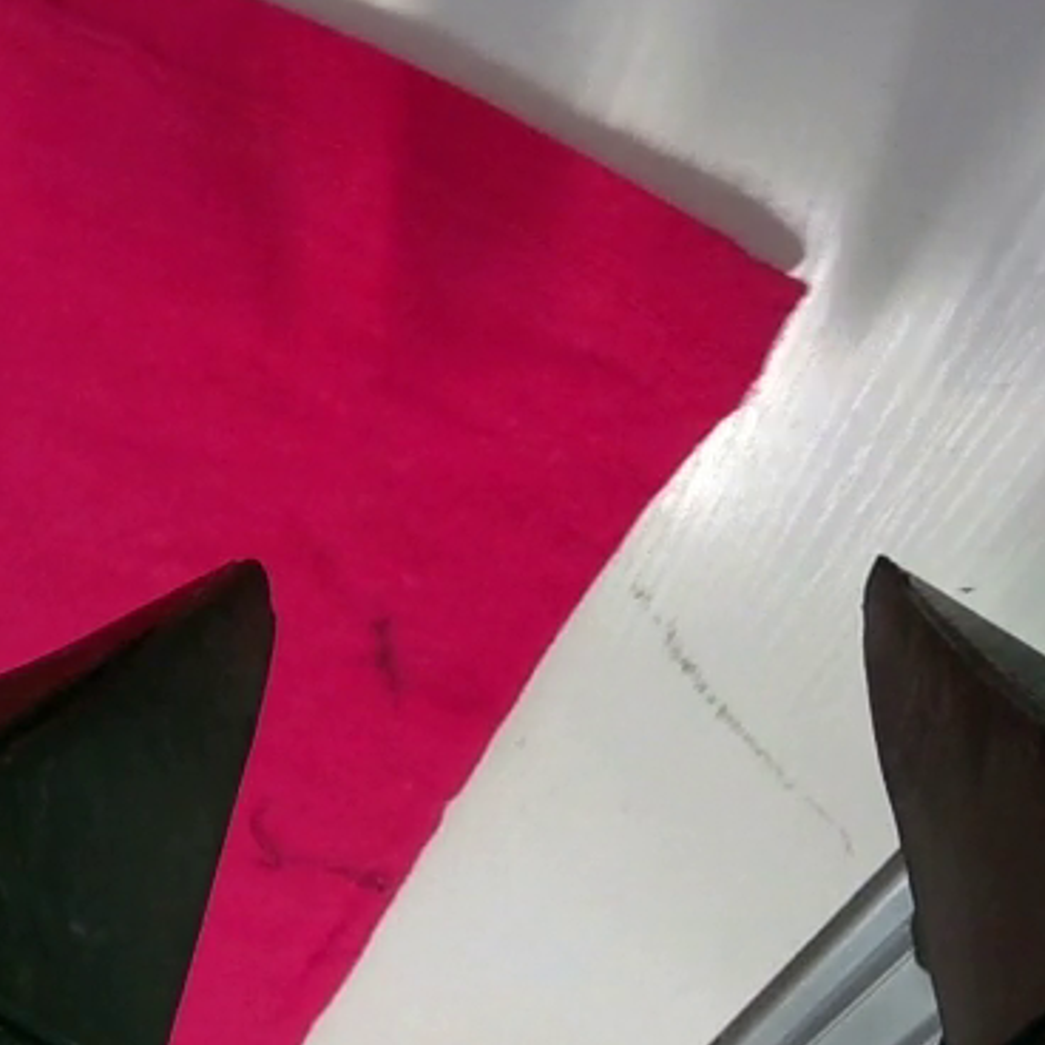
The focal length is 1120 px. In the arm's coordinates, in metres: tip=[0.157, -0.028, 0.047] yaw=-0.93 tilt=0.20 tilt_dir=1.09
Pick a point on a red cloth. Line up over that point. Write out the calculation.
Red cloth: at (97, 279)
Going straight down, the gripper lands at: (594, 413)
Offset right in the picture ≈ -0.076 m
Offset up in the picture ≈ 0.023 m
Picture right, in the arm's axes = (cos(yaw), sin(yaw)) = (cos(-0.93), sin(-0.93)) = (0.598, -0.802)
Picture up, in the arm's axes = (-sin(yaw), cos(yaw)) = (0.802, 0.598)
Move = offset right × picture right + offset up × picture up = -0.076 × (0.598, -0.802) + 0.023 × (0.802, 0.598) = (-0.027, 0.075) m
Goal = tip + move = (0.157, -0.028) + (-0.027, 0.075) = (0.130, 0.047) m
Distance to move = √((-0.027)² + 0.075²) = 0.080 m
Already lined up (within 0.02 m)? 0.080 ≥ 0.02, so no
